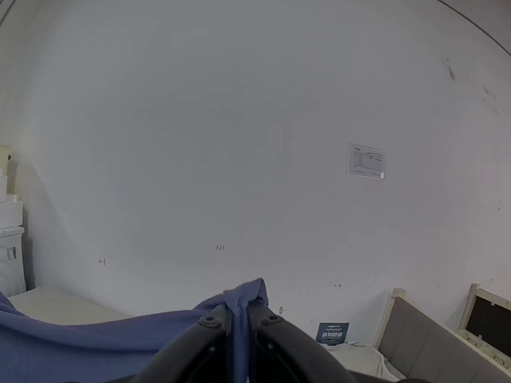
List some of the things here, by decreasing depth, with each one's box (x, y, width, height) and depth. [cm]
- dark blue card: [316, 323, 33, 22]; 108.5 cm
- white paper sign: [347, 143, 38, 37]; 107.5 cm

